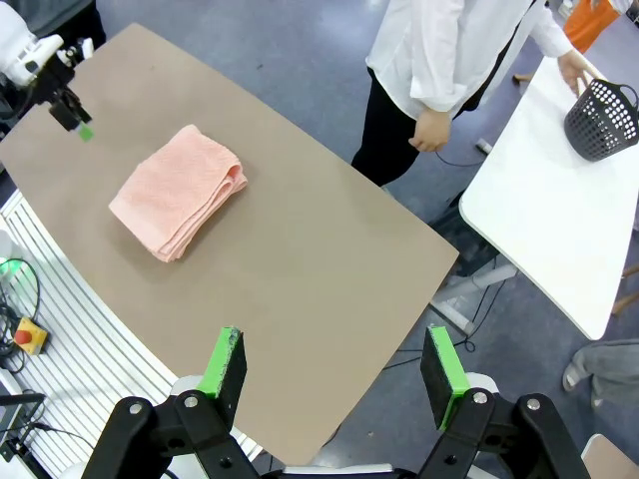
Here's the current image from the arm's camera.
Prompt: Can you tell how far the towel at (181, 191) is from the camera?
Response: Approximately 68.9 cm.

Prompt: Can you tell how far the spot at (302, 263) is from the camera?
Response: Approximately 74.7 cm.

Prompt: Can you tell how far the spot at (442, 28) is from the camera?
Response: Approximately 57.3 cm.

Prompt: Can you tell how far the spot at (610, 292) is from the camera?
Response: Approximately 83.4 cm.

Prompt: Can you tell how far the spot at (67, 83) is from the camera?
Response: Approximately 47.9 cm.

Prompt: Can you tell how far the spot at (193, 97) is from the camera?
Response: Approximately 83.5 cm.

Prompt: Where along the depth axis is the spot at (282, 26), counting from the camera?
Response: Approximately 206.8 cm.

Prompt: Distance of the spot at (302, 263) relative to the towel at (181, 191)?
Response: Approximately 29.1 cm.

